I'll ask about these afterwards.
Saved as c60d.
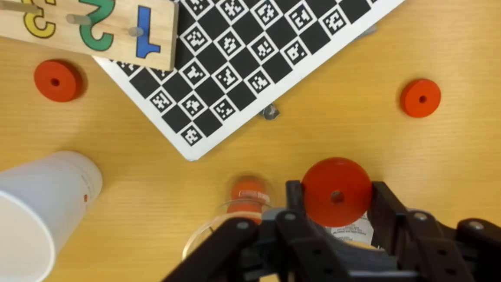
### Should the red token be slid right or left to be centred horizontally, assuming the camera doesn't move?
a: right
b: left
b

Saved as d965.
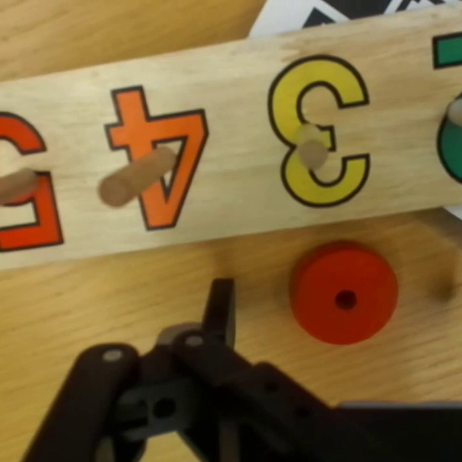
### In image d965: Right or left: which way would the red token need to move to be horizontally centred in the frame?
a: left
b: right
a

